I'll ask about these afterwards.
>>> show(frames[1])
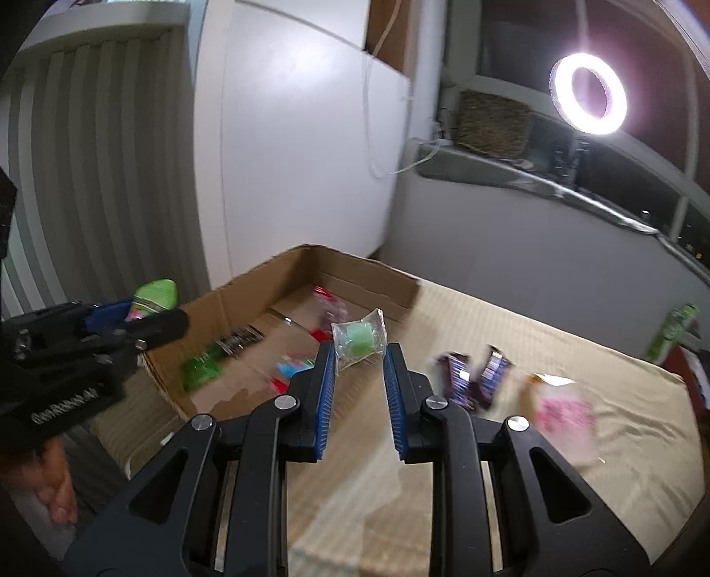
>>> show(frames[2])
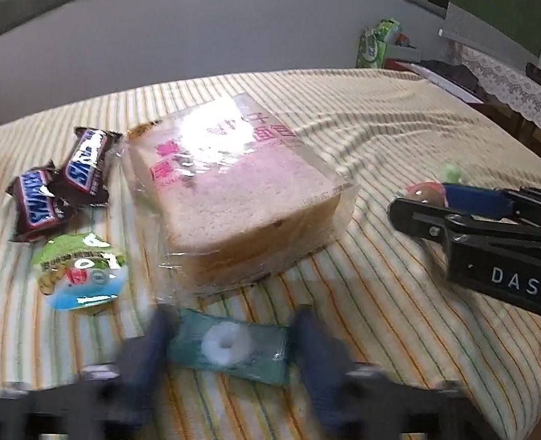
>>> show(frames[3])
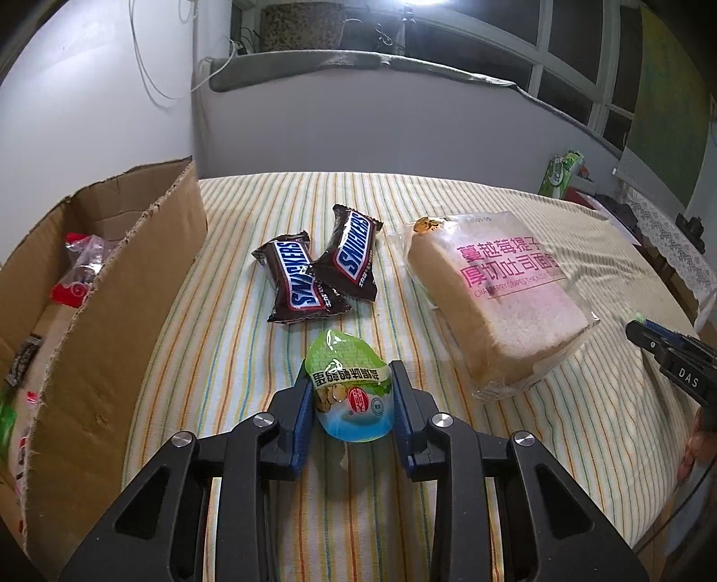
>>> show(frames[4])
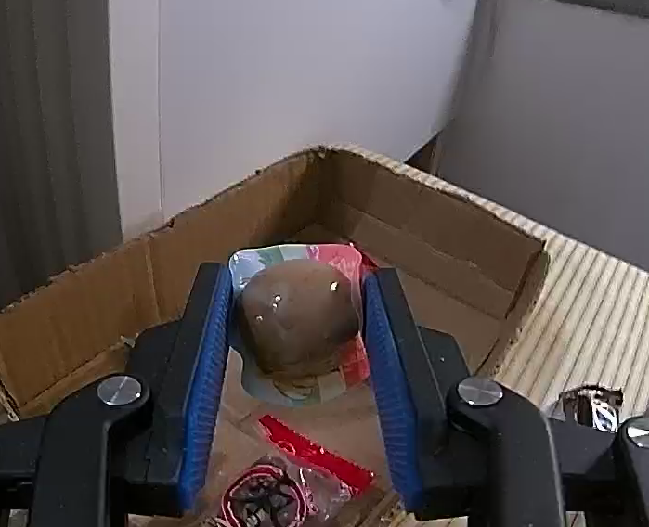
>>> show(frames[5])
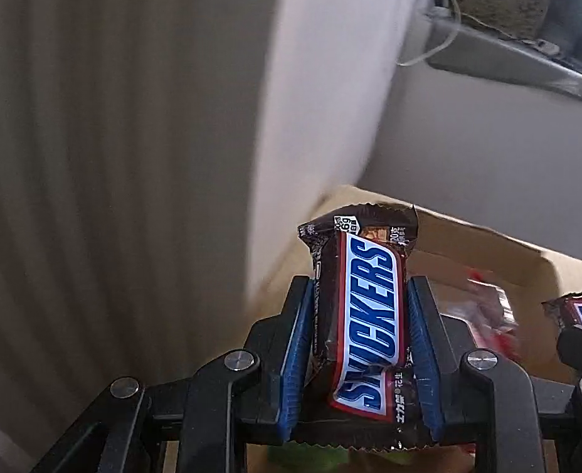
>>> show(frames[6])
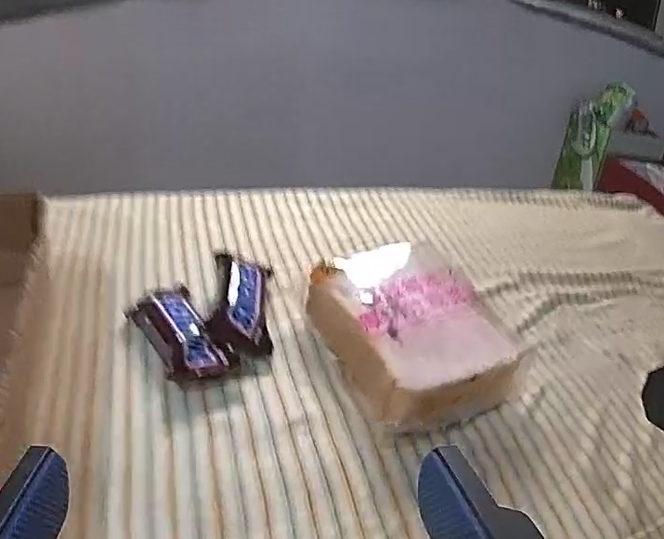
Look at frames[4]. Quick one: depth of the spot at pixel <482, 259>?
333 millimetres
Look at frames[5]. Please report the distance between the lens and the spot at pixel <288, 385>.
79 millimetres
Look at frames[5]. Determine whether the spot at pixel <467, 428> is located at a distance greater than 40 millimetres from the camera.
yes
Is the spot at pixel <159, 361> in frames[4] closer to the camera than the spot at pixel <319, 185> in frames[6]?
yes
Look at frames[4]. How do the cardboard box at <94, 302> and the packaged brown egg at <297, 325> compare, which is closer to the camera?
the packaged brown egg
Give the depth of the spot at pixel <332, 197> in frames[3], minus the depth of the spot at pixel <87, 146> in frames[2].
72 millimetres
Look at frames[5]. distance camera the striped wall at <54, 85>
191 millimetres
